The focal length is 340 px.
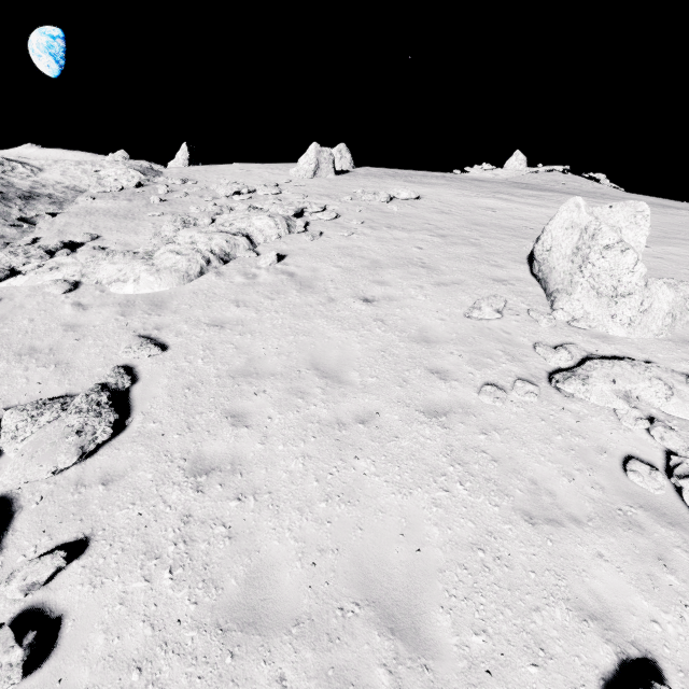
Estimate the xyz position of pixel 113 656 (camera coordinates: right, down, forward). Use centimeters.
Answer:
(-256, 345, 382)

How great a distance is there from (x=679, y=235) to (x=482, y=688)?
18450mm

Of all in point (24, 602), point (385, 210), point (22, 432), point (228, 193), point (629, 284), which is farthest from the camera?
point (228, 193)

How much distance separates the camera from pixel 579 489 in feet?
17.3

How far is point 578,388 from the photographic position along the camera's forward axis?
250 inches

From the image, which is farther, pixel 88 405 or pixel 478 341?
pixel 478 341

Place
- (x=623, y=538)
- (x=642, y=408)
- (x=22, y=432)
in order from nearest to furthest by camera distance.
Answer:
(x=623, y=538)
(x=22, y=432)
(x=642, y=408)

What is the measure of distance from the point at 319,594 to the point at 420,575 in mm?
1296

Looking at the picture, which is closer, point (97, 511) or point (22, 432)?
point (97, 511)

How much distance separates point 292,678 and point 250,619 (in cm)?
75

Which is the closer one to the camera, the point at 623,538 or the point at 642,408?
the point at 623,538

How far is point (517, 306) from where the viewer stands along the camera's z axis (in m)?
9.38

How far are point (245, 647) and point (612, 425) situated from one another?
6.63 metres

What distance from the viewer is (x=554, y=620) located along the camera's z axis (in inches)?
158

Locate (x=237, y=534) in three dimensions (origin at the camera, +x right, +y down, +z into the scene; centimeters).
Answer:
(-149, 264, 479)

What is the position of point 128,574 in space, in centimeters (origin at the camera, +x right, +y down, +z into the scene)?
(-277, 295, 442)

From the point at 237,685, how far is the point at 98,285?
10.9 meters

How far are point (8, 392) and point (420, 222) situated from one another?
1494 cm

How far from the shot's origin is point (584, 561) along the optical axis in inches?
177

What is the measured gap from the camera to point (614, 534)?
475cm

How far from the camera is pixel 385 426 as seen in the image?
619 centimetres

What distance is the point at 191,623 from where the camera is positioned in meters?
4.03

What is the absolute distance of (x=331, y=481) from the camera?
17.7 ft
